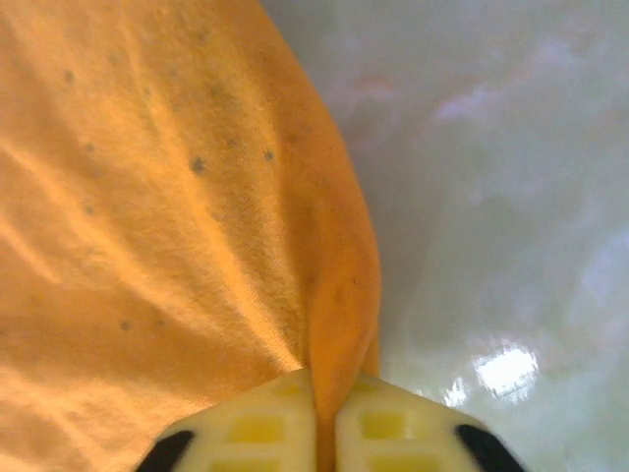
Input: the depth at the spot at pixel (x=54, y=311)? Answer in mm. A rough figure will do. Say it as you would aloud.
Output: One hundred eleven millimetres.
Input: From this vantage point, how far off is the spot at pixel (x=505, y=16)? Answer in mm. A rough figure will do. Say it as you would aloud.
Output: Ninety-one millimetres.
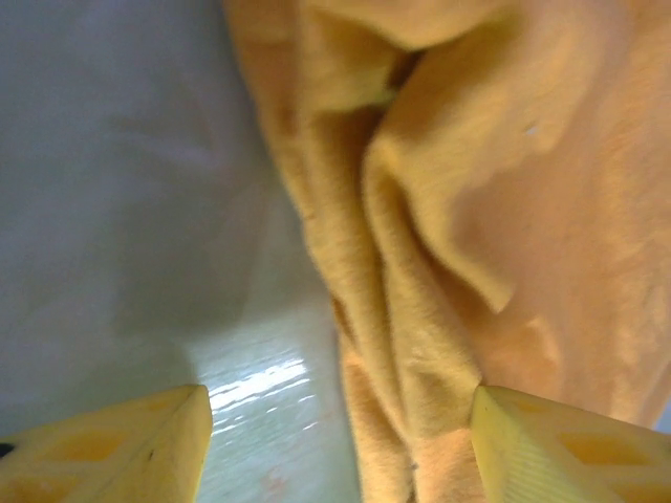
Input: the depth at the spot at pixel (x=331, y=257)? Answer in mm. A rough figure will do. Say it as you would aloud.
Output: Ninety-six millimetres.
Input: From this vantage point, how far off is the spot at pixel (x=477, y=425)? Answer in mm. A rough figure will do. Say it as you would aloud.
Output: Ninety millimetres.
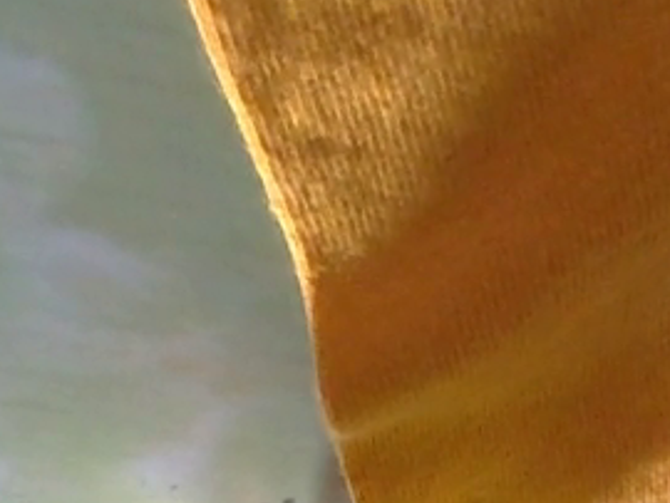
Input: the depth at the spot at pixel (x=457, y=499)? Answer in mm. A rough figure will do. Say it as you would aloud.
Output: Eighty-six millimetres.
Input: From this vantage point, how far off is the spot at pixel (x=522, y=147)? Answer in mm. A rough figure will do. Say it as you would aloud.
Output: Sixty-seven millimetres.
